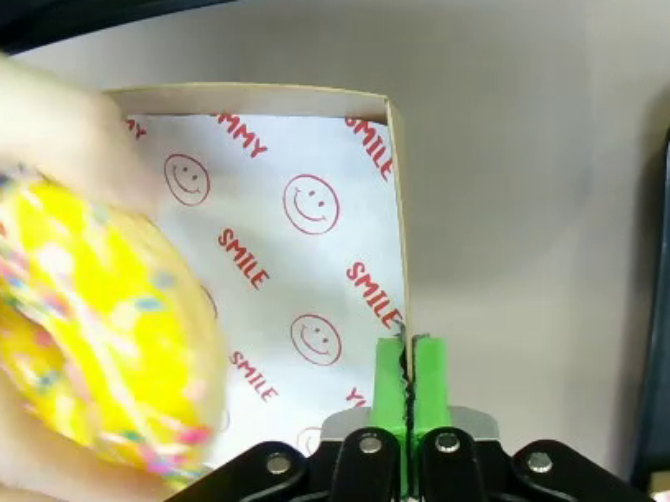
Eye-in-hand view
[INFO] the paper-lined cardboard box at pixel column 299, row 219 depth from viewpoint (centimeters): 17.4
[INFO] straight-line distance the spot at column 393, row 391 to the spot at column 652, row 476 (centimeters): 28.7
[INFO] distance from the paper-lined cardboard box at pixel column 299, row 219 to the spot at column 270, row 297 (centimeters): 2.9
